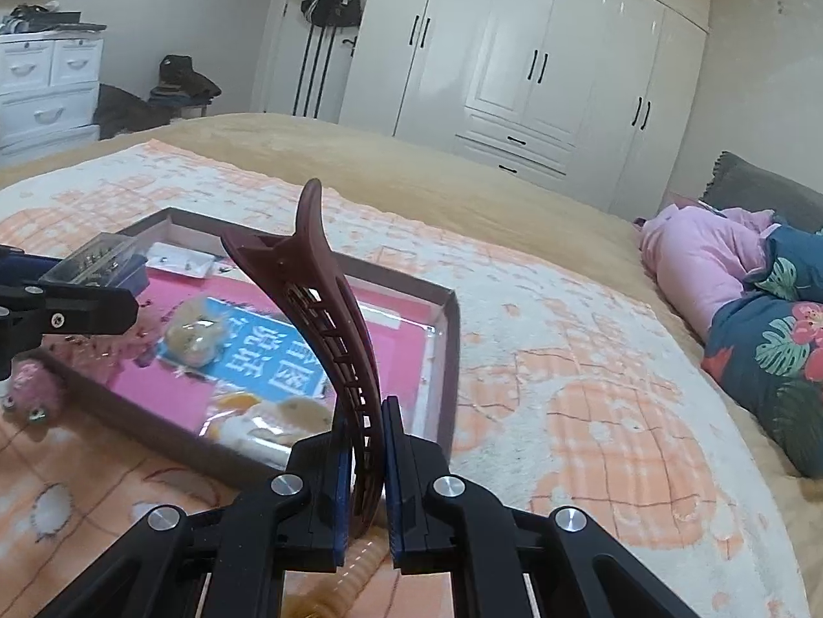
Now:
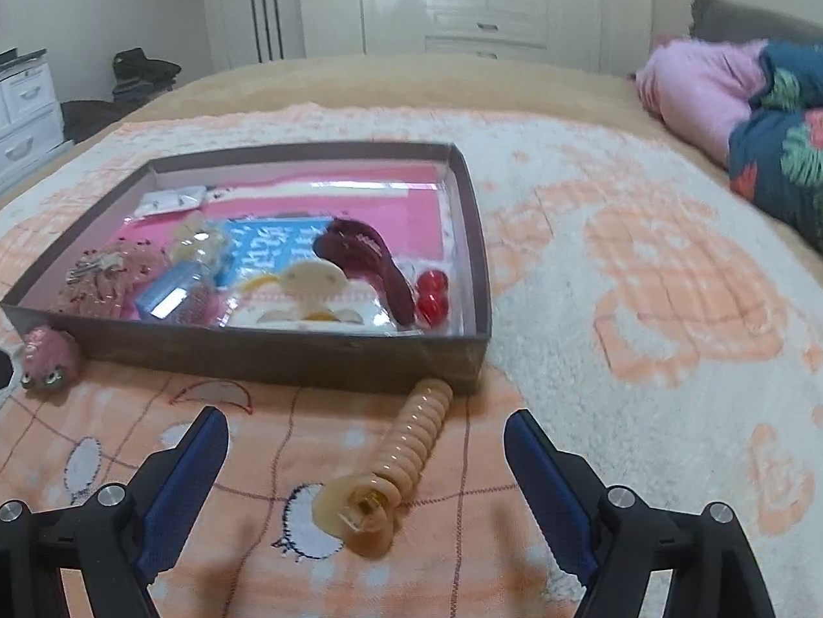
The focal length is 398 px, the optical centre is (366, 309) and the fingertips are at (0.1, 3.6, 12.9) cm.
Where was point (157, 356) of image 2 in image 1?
[139, 432]
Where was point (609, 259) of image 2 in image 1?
[563, 438]
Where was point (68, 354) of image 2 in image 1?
[55, 399]
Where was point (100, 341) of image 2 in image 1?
[88, 397]
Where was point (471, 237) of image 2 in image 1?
[446, 395]
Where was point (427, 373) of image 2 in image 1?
[376, 521]
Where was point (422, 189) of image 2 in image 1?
[413, 326]
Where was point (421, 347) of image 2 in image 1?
[376, 497]
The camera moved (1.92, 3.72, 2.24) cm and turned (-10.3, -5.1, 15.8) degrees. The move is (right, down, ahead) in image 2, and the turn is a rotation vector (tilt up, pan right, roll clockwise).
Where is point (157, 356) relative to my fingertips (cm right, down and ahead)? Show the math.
Match in image 1: (139, 432)
Lens distortion: too large to triangulate
Depth ≈ 17.9 cm
Right of the camera ≈ -10.5 cm
Down from the camera ≈ 2.3 cm
From the fingertips = (right, down, depth) - fingertips = (-10.5, 2.3, 17.9) - (0.1, 3.6, 12.9) = (-10.6, -1.3, 5.0) cm
Would closing now pinch that exact spot? no
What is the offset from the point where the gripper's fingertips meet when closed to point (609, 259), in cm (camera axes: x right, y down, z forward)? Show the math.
Match in image 1: (563, 438)
Lens distortion: too large to triangulate
Depth ≈ 23.5 cm
Right of the camera ≈ 16.8 cm
Down from the camera ≈ -3.4 cm
From the fingertips = (right, down, depth) - fingertips = (16.8, -3.4, 23.5) - (0.1, 3.6, 12.9) = (16.7, -7.0, 10.6) cm
Would closing now pinch that exact spot? no
